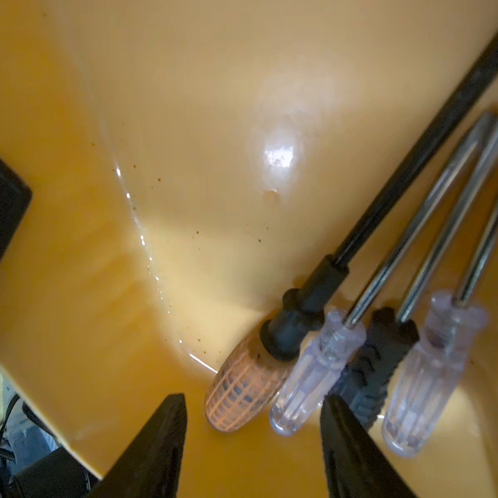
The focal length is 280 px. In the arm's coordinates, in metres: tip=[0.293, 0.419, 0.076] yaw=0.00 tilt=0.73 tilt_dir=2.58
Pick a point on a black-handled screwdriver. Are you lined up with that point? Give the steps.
Black-handled screwdriver: at (375, 357)
Going straight down, the gripper lands at: (278, 383)
Error right in the picture ≈ 0.032 m
Error up in the picture ≈ 0.015 m
Picture right, in the arm's axes = (cos(yaw), sin(yaw)) = (cos(0.00), sin(0.00)) = (1.000, 0.000)
Picture up, in the arm's axes = (-sin(yaw), cos(yaw)) = (0.000, 1.000)
Move = error right × picture right + error up × picture up = 0.032 × (1.000, 0.000) + 0.015 × (0.000, 1.000) = (0.032, 0.015) m
Target = tip + move = (0.293, 0.419) + (0.032, 0.015) = (0.325, 0.434) m
Length of the move = √(0.032² + 0.015²) = 0.035 m
Lined up (within 0.02 m)? 0.035 ≥ 0.02, so no
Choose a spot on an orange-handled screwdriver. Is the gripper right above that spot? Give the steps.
Orange-handled screwdriver: at (242, 389)
Going straight down, the gripper lands at: (278, 383)
Error right in the picture ≈ -0.013 m
Error up in the picture ≈ -0.004 m
Picture right, in the arm's axes = (cos(yaw), sin(yaw)) = (cos(0.00), sin(0.00)) = (1.000, 0.000)
Picture up, in the arm's axes = (-sin(yaw), cos(yaw)) = (0.000, 1.000)
Move = error right × picture right + error up × picture up = -0.013 × (1.000, 0.000) + (-0.004) × (0.000, 1.000) = (-0.013, -0.004) m
Target = tip + move = (0.293, 0.419) + (-0.013, -0.004) = (0.280, 0.415) m
Length of the move = √((-0.013)² + (-0.004)²) = 0.014 m
Lined up (within 0.02 m)? 0.014 < 0.02, so yes
